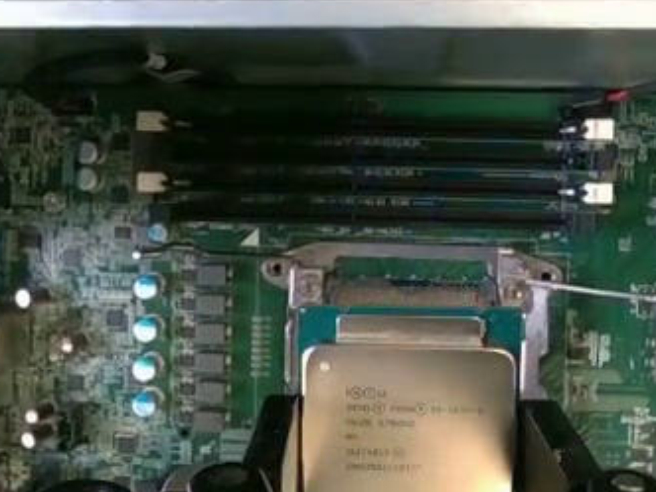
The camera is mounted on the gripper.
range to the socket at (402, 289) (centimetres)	27.0
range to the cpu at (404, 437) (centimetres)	14.5
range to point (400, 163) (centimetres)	26.9
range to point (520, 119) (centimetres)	26.4
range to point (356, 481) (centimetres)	14.6
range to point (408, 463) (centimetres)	14.5
